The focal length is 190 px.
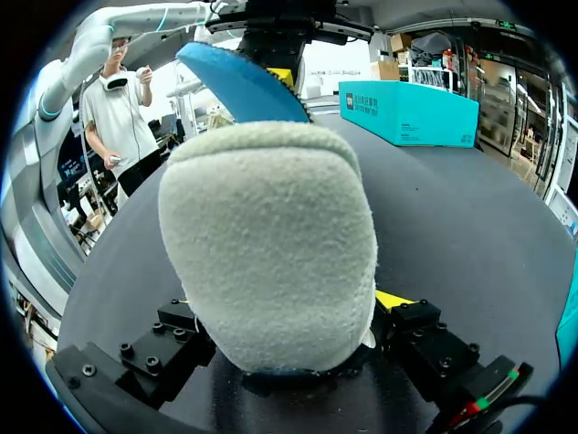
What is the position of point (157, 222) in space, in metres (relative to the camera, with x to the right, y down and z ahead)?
(-0.205, 0.007, 0.248)

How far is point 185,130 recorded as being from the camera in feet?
5.74

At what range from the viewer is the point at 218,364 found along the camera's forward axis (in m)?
0.09

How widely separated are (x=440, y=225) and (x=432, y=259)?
0.05 m

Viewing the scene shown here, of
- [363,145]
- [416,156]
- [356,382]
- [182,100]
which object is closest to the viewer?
[356,382]

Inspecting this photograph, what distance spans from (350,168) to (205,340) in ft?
0.30

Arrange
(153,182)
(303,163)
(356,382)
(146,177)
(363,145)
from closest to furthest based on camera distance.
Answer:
(303,163), (356,382), (363,145), (153,182), (146,177)

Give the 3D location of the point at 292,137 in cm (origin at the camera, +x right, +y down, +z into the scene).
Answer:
(0.1, -2.0, 4.5)

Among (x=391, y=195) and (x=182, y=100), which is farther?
(x=182, y=100)

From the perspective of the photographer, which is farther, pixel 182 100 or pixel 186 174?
pixel 182 100

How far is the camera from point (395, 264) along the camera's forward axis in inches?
5.28

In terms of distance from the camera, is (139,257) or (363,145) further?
(363,145)

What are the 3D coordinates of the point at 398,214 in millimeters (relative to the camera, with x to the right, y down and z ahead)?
(115, -4, 179)

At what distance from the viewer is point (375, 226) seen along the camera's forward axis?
173 mm

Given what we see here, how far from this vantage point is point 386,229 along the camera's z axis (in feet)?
0.54

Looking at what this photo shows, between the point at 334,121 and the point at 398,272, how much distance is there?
1.897 feet

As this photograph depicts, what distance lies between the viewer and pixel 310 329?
0.167 feet

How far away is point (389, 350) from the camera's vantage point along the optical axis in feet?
0.21

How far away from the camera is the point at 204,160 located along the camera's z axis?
0.04 m

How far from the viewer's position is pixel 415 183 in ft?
0.72

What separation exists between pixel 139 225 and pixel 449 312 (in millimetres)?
414

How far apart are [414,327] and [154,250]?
0.26 m

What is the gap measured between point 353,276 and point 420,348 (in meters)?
0.04
